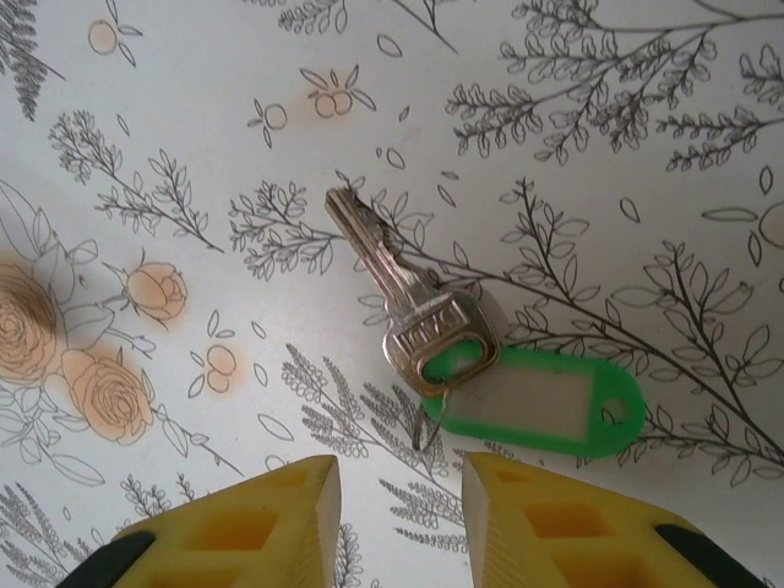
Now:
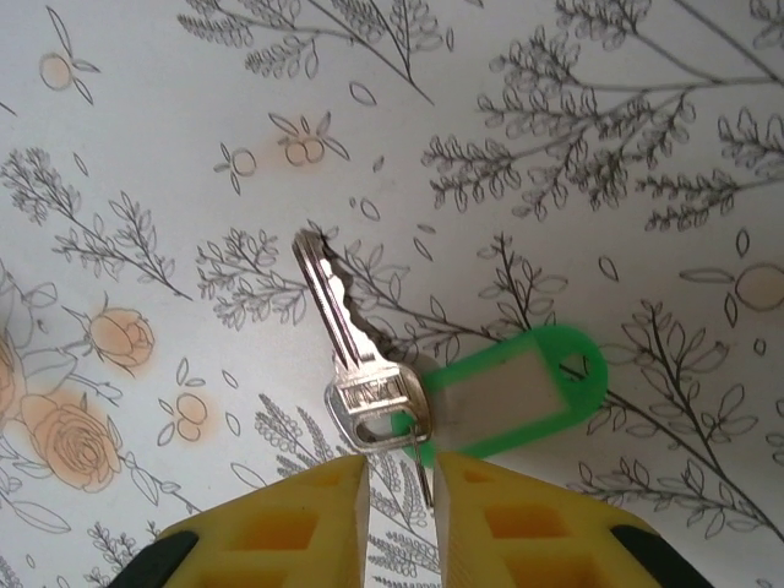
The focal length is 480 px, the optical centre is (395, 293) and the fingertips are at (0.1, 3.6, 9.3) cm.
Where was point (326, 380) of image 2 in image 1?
[352, 328]
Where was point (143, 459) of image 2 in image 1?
[174, 412]
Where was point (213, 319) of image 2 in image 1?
[244, 270]
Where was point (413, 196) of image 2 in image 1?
[437, 144]
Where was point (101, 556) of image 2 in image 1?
[132, 509]
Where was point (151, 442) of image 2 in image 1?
[182, 395]
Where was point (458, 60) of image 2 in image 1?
[482, 9]
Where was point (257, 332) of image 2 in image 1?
[286, 282]
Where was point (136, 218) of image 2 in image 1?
[173, 174]
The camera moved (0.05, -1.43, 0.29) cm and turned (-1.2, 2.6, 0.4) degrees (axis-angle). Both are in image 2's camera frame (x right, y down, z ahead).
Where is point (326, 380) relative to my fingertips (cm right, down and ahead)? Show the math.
Same point in image 1: (352, 328)
Lens distortion: small
Without the rotation = (352, 328) rotated by (1.2, -2.6, -0.4) degrees = (330, 318)
Shift in y = 318 - 380 = -62 px
Pixels from centre = 318 - 293 = 25 px
Depth = (focal length * move down - pixels from centre * move ahead) / shift = (480 * (-1.43) - 25 * 0.29) / (-62) = (-686.4 - 7.25) / (-62) = -693.65 / (-62) = 11.2 cm
Right of the camera = (x - centre x) * depth / focal length = (326 - 395) * 11.2 / 480 = -1.6 cm
Down from the camera = (y - centre y) * depth / focal length = (380 - 293) * 11.2 / 480 = 2.0 cm
Offset = (right, down, depth) - fingertips = (-1.6, 2.0, 11.2) - (0.1, 3.6, 9.3) = (-1.7, -1.6, 1.9) cm
If I closed now, would that point be between the fingertips? no
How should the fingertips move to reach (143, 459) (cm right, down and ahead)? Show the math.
Same point in image 1: (174, 412)
Lens distortion: small
Without the rotation = (174, 412) rotated by (1.2, -2.6, -0.4) degrees = (149, 406)
Shift in y = 406 - 459 = -53 px
Pixels from centre = 406 - 293 = 113 px
Depth = (focal length * move down - pixels from centre * move ahead) / shift = (480 * (-1.43) - 113 * 0.29) / (-53) = (-686.4 - 32.77) / (-53) = -719.17 / (-53) = 13.6 cm
Right of the camera = (x - centre x) * depth / focal length = (143 - 395) * 13.6 / 480 = -7.1 cm
Down from the camera = (y - centre y) * depth / focal length = (459 - 293) * 13.6 / 480 = 4.7 cm
Offset = (right, down, depth) - fingertips = (-7.1, 4.7, 13.6) - (0.1, 3.6, 9.3) = (-7.2, 1.1, 4.3) cm
If I closed now, would that point be between the fingertips? no
